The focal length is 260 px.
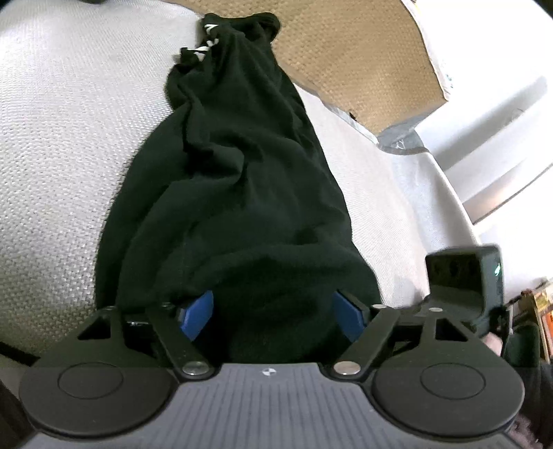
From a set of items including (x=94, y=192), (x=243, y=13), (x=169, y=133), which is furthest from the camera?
(x=243, y=13)

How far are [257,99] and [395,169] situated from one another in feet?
2.015

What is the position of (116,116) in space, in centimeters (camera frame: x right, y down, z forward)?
(-11.9, -9.1, 15.6)

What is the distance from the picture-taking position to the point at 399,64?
522mm

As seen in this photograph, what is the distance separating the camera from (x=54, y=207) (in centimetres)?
10.3

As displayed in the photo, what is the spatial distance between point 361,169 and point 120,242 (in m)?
0.505

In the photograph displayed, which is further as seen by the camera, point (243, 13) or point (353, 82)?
point (353, 82)

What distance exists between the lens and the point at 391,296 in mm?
338

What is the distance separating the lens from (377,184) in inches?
21.95

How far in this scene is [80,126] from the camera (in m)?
0.130

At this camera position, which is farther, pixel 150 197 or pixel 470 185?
pixel 470 185

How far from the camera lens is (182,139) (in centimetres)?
17.4

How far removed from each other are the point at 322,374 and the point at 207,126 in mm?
196

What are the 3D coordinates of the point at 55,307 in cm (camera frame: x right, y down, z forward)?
(-10.2, 3.3, 8.6)

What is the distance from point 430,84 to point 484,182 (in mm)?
386

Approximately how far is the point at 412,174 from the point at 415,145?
0.443 ft

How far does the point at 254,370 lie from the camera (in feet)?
0.203

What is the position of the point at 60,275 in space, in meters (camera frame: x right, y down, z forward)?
(-0.104, 0.019, 0.094)

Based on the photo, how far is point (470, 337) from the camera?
6.6 cm

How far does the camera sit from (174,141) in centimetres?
16.9

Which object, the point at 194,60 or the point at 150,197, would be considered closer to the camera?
the point at 150,197

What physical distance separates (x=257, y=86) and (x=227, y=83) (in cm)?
4.1

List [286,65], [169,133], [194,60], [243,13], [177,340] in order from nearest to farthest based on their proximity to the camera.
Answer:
[177,340]
[169,133]
[194,60]
[243,13]
[286,65]
